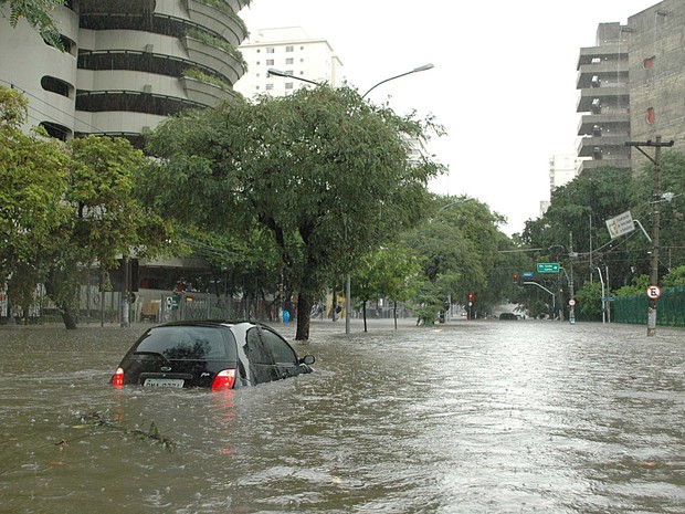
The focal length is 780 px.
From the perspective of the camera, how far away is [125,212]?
3222 centimetres

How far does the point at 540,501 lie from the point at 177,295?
42697 mm

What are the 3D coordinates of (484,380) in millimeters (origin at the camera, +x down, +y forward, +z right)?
(2094, 13234, 2403)

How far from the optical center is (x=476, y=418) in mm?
8789

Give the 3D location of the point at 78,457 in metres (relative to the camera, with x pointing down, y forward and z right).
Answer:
(1.60, 6.24, -2.10)

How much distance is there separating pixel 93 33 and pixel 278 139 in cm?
4205

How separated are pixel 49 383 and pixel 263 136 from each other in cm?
1081

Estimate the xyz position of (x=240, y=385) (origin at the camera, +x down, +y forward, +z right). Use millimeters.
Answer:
(1485, 9062, -1184)

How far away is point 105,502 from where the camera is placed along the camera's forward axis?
4898 millimetres

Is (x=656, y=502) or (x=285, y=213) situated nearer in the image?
(x=656, y=502)

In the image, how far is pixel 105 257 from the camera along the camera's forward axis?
32.9 metres

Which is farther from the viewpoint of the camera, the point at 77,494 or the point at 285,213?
the point at 285,213

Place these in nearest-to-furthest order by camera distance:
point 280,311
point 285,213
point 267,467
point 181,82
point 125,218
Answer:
point 267,467 < point 285,213 < point 125,218 < point 181,82 < point 280,311

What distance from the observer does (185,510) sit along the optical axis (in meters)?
4.70

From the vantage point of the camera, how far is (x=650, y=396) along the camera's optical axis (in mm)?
11195

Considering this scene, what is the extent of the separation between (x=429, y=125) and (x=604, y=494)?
65.0 ft

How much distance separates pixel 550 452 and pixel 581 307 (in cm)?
7379

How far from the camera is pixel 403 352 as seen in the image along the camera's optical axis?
21.7m

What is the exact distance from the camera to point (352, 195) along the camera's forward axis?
21.3m

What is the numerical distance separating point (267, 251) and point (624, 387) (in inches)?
684

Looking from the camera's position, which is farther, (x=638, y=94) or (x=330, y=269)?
(x=638, y=94)

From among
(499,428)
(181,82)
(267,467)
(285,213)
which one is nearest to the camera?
(267,467)

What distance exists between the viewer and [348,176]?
2055cm
